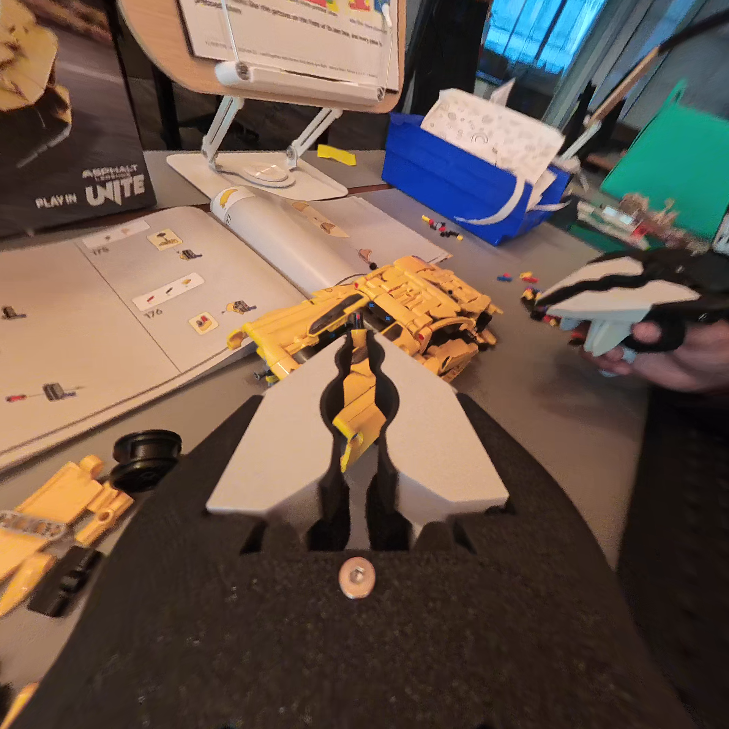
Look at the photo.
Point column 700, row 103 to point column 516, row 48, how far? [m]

About 2.822 m apart.

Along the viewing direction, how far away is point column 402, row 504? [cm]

Estimated at 7.2 cm.

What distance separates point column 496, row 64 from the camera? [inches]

Looks like 192.5 in.

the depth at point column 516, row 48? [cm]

Somewhere near 490.8 cm.

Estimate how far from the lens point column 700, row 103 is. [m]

It's about 4.504 m away.

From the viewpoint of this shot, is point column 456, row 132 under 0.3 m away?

No

